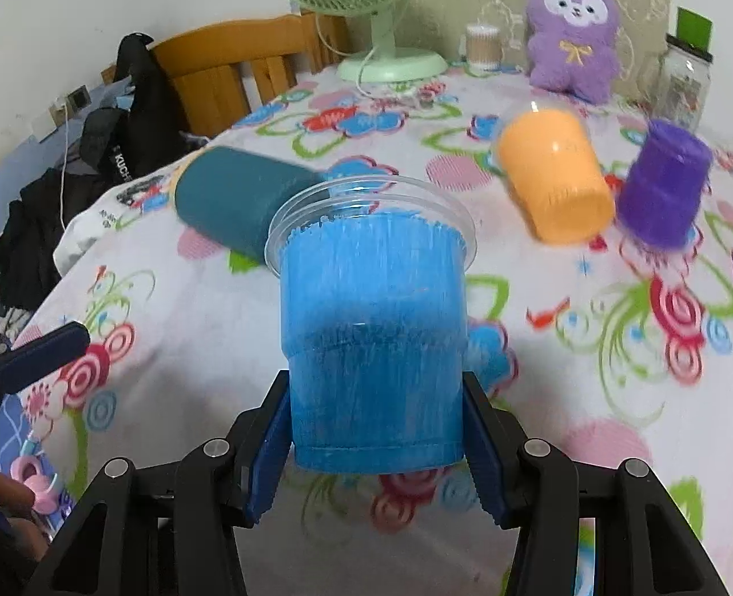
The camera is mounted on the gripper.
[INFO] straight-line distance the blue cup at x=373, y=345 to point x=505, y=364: 9 centimeters.
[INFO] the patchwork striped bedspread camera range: Can't see any patchwork striped bedspread.
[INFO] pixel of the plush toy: x=573, y=34
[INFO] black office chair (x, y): No black office chair visible.
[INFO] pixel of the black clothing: x=122, y=165
